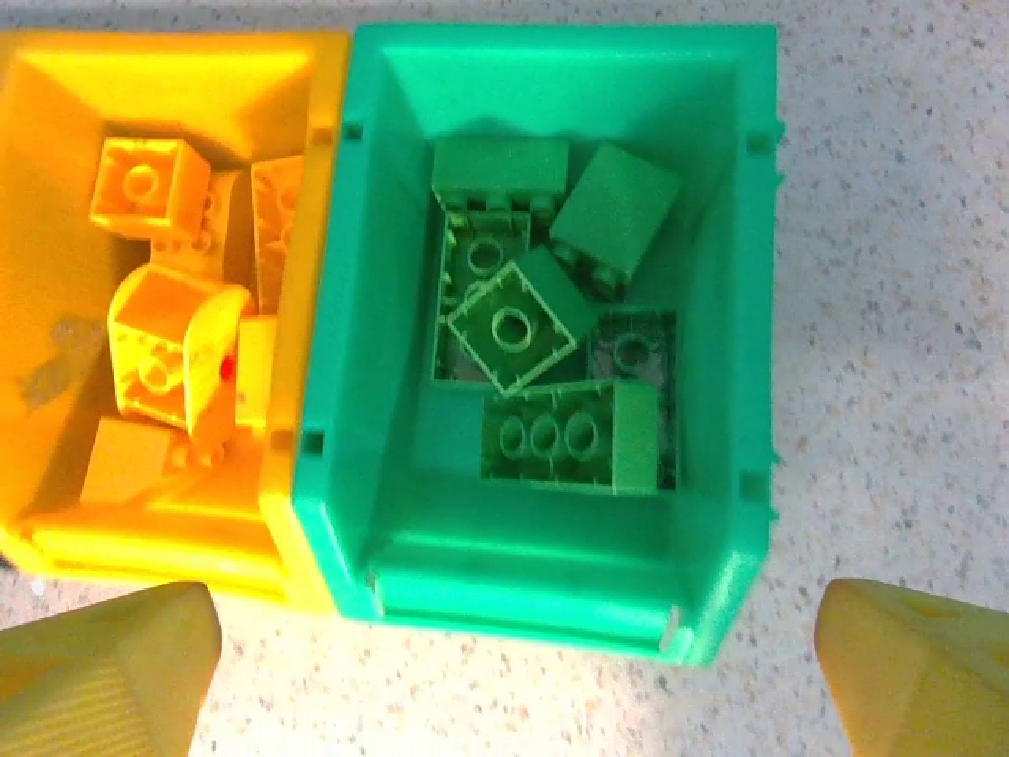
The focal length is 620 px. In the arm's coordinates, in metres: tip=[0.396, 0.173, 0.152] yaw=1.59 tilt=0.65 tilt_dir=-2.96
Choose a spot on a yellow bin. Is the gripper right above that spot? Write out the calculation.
Yellow bin: pixel (249, 98)
Spot straight below the gripper: (557, 552)
Offset right in the image ≈ -0.096 m
Offset up in the image ≈ 0.148 m
Image right, in the arm's axes = (cos(yaw), sin(yaw)) = (cos(1.59), sin(1.59)) = (-0.019, 1.000)
Image up, in the arm's axes = (-sin(yaw), cos(yaw)) = (-1.000, -0.019)
Move = offset right × image right + offset up × image up = -0.096 × (-0.019, 1.000) + 0.148 × (-1.000, -0.019) = (-0.146, -0.099) m
Goal = tip + move = (0.396, 0.173) + (-0.146, -0.099) = (0.250, 0.074) m
Distance to move = √((-0.146)² + (-0.099)²) = 0.176 m
Lined up (within 0.02 m)? 0.176 ≥ 0.02, so no
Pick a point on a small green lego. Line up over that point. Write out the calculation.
Small green lego: pixel (481, 172)
Spot straight below the gripper: (557, 552)
Offset right in the image ≈ -0.024 m
Offset up in the image ≈ 0.129 m
Image right, in the arm's axes = (cos(yaw), sin(yaw)) = (cos(1.59), sin(1.59)) = (-0.019, 1.000)
Image up, in the arm's axes = (-sin(yaw), cos(yaw)) = (-1.000, -0.019)
Move = offset right × image right + offset up × image up = -0.024 × (-0.019, 1.000) + 0.129 × (-1.000, -0.019) = (-0.129, -0.026) m
Goal = tip + move = (0.396, 0.173) + (-0.129, -0.026) = (0.267, 0.147) m
Distance to move = √((-0.129)² + (-0.026)²) = 0.132 m
Lined up to begin with (within 0.02 m)? 0.132 ≥ 0.02, so no
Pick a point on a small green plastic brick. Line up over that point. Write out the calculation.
Small green plastic brick: pixel (527, 319)
Spot straight below the gripper: (557, 552)
Offset right in the image ≈ -0.007 m
Offset up in the image ≈ 0.071 m
Image right, in the arm's axes = (cos(yaw), sin(yaw)) = (cos(1.59), sin(1.59)) = (-0.019, 1.000)
Image up, in the arm's axes = (-sin(yaw), cos(yaw)) = (-1.000, -0.019)
Move = offset right × image right + offset up × image up = -0.007 × (-0.019, 1.000) + 0.071 × (-1.000, -0.019) = (-0.071, -0.008) m
Goal = tip + move = (0.396, 0.173) + (-0.071, -0.008) = (0.325, 0.165) m
Distance to move = √((-0.071)² + (-0.008)²) = 0.071 m
Lined up to begin with (within 0.02 m)? 0.071 ≥ 0.02, so no
